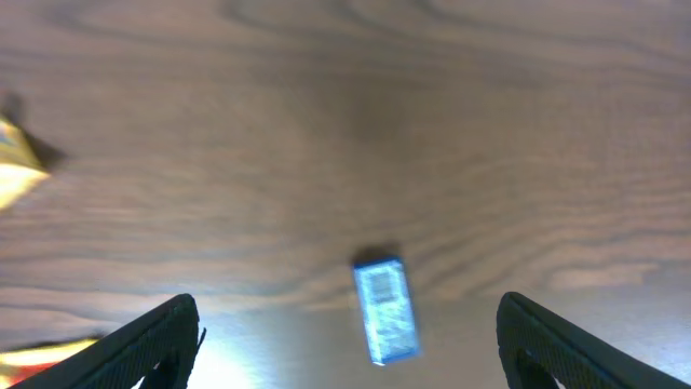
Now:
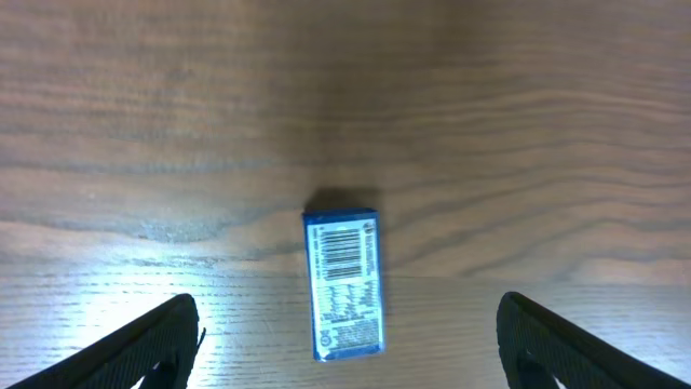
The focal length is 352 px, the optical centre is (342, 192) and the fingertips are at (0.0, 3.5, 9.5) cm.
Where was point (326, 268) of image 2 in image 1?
[373, 298]
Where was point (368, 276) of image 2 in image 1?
[402, 301]
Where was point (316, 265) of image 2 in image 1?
[366, 296]
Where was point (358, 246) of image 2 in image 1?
[393, 282]
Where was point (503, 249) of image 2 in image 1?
[494, 271]
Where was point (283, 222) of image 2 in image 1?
[337, 273]
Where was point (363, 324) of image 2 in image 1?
[404, 335]
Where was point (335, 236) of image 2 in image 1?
[375, 276]
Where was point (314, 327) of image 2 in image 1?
[371, 341]
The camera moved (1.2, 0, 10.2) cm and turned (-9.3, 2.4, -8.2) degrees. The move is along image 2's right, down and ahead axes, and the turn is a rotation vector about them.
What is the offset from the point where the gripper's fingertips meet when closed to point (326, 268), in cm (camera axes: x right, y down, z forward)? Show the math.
Same point in image 1: (373, 298)
Lens distortion: small
With the camera's turn undone = (373, 298) rotated by (9.3, -2.4, 8.2) degrees = (347, 240)
Parallax in y = 240 − 268 = -28 px
Pixels from centre = 240 − 192 = 48 px
Depth = (focal length × move down − pixels from centre × move ahead) ÷ parallax = (352 × 0 − 48 × 10.2) ÷ (-28) = (0 − 489.6) ÷ (-28) = -489.6 ÷ (-28) = 17.5 cm
Right of the camera = (x − centre x) × depth ÷ focal length = (326 − 342) × 17.5 ÷ 352 = -0.8 cm
Down from the camera = (y − centre y) × depth ÷ focal length = (268 − 192) × 17.5 ÷ 352 = 3.8 cm
Offset = (right, down, depth) − fingertips = (-0.8, 3.8, 17.5) − (0.0, 3.5, 9.5) = (-0.8, 0.3, 8.0) cm
If I closed now, would that point be between the fingertips? no
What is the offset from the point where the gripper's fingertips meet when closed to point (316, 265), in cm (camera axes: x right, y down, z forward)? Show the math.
Same point in image 1: (366, 296)
Lens distortion: small
With the camera's turn undone = (366, 296) rotated by (9.3, -2.4, 8.2) degrees = (340, 238)
Parallax in y = 238 − 265 = -27 px
Pixels from centre = 238 − 192 = 46 px
Depth = (focal length × move down − pixels from centre × move ahead) ÷ parallax = (352 × 0 − 46 × 10.2) ÷ (-27) = (0 − 469.2) ÷ (-27) = -469.2 ÷ (-27) = 17.4 cm
Right of the camera = (x − centre x) × depth ÷ focal length = (316 − 342) × 17.4 ÷ 352 = -1.3 cm
Down from the camera = (y − centre y) × depth ÷ focal length = (265 − 192) × 17.4 ÷ 352 = 3.6 cm
Offset = (right, down, depth) − fingertips = (-1.3, 3.6, 17.4) − (0.0, 3.5, 9.5) = (-1.3, 0.1, 7.9) cm
If I closed now, would that point be between the fingertips? no
